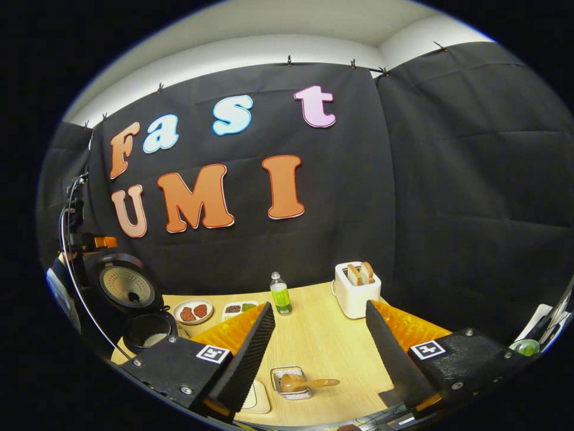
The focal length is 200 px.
Input: What's the depth of pixel (247, 122) in this frame?
Output: It's roughly 75.8 cm from the lens.
Input: What's the depth of pixel (316, 251) in this frame?
Output: It's roughly 88.4 cm from the lens.
Input: What's the depth of pixel (324, 273) in this frame?
Output: It's roughly 90.6 cm from the lens.
Input: What's the depth of pixel (295, 181) in this frame?
Output: It's roughly 82.0 cm from the lens.
Input: What's the depth of pixel (399, 137) in this frame?
Output: It's roughly 74.4 cm from the lens.
